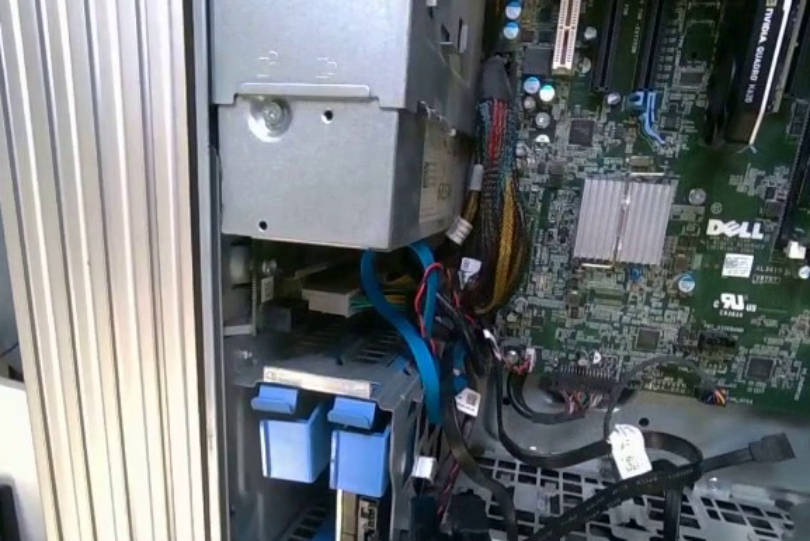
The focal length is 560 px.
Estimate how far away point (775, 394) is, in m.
0.295
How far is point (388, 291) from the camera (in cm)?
27.3
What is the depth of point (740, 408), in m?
0.310
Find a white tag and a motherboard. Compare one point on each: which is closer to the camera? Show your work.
White tag: at (626, 454), depth ~ 22.1 cm
Motherboard: at (674, 238), depth ~ 28.6 cm
Comparison: 22.1 < 28.6
Closer to the camera: white tag
